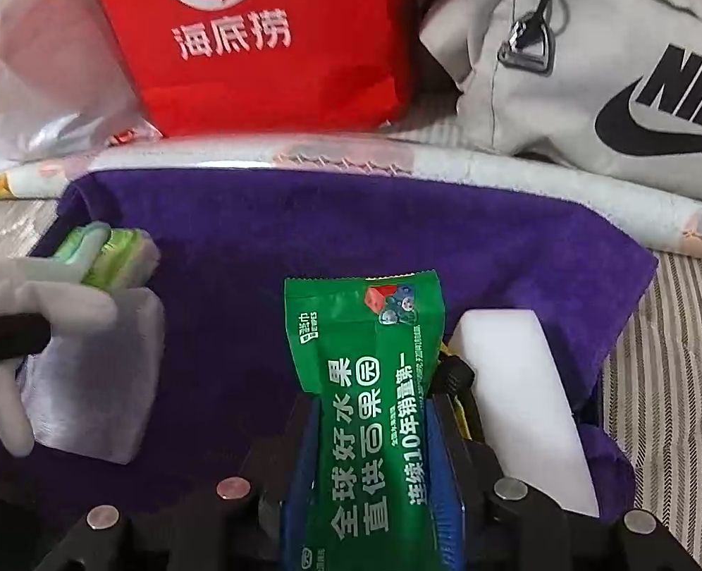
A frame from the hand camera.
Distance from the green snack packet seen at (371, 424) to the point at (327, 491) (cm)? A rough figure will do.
About 2 centimetres.
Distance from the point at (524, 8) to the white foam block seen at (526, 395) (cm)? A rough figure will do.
About 22 centimetres.
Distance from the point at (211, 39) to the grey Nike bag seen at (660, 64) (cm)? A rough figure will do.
About 29 centimetres.
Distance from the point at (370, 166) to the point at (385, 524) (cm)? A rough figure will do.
About 19 centimetres.
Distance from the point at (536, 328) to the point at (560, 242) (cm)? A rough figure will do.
About 7 centimetres.
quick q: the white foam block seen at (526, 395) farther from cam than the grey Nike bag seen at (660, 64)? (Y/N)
N.
